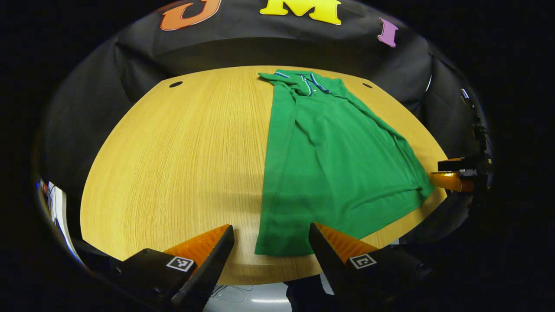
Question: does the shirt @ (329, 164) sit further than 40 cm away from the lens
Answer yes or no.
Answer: No.

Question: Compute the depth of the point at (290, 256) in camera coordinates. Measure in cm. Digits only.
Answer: 12

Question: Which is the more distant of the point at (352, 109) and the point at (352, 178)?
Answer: point at (352, 109)

